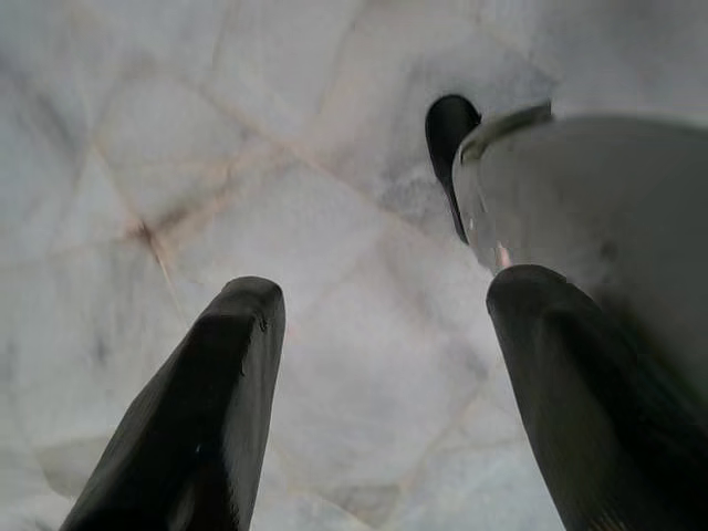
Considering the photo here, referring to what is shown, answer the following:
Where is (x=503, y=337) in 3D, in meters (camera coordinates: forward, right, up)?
(0.096, 0.032, -0.016)

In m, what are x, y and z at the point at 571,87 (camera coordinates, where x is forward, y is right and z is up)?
(0.546, 0.262, 0.218)

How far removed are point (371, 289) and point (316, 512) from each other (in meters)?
0.401

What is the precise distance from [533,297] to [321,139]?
53.5 centimetres

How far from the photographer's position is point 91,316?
688 millimetres

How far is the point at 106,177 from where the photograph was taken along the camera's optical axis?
2.047ft

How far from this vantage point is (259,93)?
0.576 m

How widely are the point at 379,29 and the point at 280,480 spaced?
26.97 inches

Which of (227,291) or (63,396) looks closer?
(227,291)

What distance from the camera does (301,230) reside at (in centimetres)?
61.9

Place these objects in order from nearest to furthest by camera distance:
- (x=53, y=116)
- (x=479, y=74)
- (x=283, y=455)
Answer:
(x=479, y=74), (x=53, y=116), (x=283, y=455)

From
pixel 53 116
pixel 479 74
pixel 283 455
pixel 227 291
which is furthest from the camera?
pixel 283 455

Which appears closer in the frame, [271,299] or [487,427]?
[271,299]

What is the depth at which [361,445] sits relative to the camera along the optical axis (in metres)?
0.698

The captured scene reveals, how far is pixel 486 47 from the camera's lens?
542 mm

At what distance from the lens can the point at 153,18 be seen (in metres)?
0.563

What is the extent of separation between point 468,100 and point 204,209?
1.247ft

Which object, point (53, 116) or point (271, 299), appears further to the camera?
point (53, 116)

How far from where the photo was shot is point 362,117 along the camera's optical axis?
57.4 cm

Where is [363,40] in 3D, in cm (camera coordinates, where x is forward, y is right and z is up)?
(55.0, 0.8, 27.8)

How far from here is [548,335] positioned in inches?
2.91

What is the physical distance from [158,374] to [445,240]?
563 millimetres

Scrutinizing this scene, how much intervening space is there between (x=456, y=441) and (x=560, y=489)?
2.160 ft
